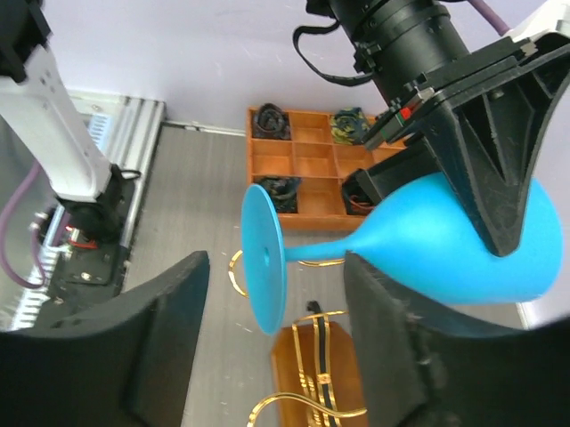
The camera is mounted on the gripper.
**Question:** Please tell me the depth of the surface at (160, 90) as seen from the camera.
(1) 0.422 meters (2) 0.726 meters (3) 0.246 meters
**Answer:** (2) 0.726 meters

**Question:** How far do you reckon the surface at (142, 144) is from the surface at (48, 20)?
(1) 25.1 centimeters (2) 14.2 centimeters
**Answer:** (1) 25.1 centimeters

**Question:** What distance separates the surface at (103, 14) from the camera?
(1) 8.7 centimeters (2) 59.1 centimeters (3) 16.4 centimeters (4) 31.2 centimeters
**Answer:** (2) 59.1 centimeters

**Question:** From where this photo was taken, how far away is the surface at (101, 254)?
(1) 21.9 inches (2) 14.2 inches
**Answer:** (1) 21.9 inches

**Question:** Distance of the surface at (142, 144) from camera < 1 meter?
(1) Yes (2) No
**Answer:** (1) Yes

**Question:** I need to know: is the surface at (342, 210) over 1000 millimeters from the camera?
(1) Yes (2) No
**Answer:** (2) No

